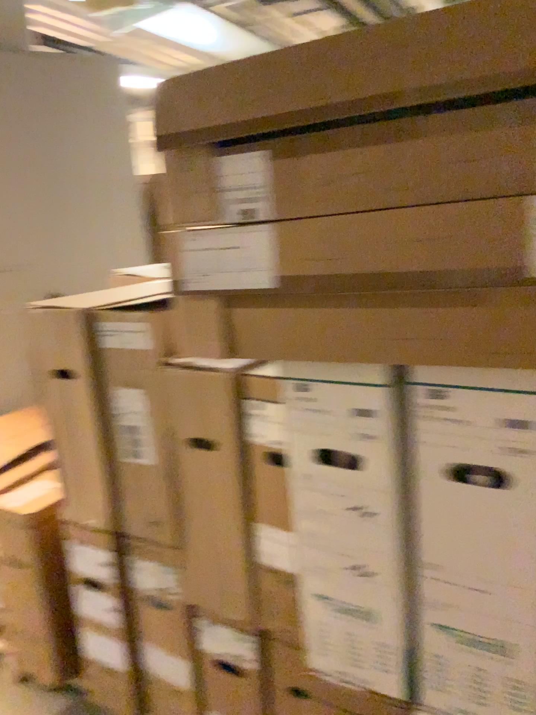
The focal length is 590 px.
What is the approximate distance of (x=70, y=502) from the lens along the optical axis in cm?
191

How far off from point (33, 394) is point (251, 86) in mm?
2785

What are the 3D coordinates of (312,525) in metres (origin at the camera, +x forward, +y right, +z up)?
(1.08, 0.08, -0.32)

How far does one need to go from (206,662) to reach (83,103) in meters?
3.13

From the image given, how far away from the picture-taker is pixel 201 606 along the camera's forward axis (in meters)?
1.58

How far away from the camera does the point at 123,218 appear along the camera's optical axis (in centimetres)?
366

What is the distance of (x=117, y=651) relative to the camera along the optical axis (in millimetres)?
1811

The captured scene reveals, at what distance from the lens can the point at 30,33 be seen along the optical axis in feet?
10.8

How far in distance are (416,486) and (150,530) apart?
0.94 m

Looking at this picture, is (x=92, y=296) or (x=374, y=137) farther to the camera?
(x=92, y=296)

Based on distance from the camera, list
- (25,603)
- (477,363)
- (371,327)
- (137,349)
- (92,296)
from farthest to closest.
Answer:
(25,603) → (92,296) → (137,349) → (371,327) → (477,363)

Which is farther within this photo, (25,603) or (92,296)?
(25,603)

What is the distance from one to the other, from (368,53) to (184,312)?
0.66m

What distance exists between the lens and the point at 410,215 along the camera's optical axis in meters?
0.79

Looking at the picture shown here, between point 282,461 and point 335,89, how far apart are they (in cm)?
77

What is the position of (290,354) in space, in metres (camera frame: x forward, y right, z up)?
(0.93, 0.04, -0.01)

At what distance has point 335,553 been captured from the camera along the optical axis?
41.5 inches

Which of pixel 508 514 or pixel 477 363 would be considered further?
pixel 508 514

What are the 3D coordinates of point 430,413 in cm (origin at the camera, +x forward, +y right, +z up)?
(90, 25, -10)

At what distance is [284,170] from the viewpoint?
0.87 metres

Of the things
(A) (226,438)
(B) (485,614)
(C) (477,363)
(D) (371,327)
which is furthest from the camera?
(A) (226,438)

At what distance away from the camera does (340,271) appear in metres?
0.85

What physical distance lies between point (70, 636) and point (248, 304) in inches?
62.0
